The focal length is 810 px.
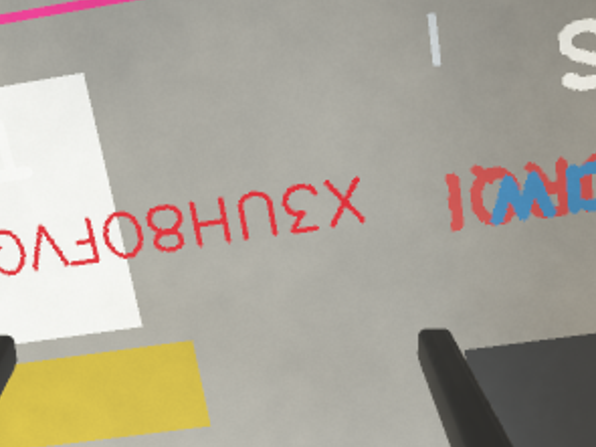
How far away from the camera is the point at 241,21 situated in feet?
0.589

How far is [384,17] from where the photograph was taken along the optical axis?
7.10 inches

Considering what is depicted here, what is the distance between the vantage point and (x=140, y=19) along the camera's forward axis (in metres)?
0.179

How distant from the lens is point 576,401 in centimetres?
21.9

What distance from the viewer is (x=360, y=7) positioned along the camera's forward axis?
17.9 cm

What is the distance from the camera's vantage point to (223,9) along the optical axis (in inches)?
7.02

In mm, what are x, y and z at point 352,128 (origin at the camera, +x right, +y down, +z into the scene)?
(12, -22, 190)

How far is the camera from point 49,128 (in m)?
0.187

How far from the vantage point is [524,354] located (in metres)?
0.213

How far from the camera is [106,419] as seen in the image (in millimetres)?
218

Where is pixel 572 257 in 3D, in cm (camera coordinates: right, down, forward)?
(6.6, 0.8, 20.4)
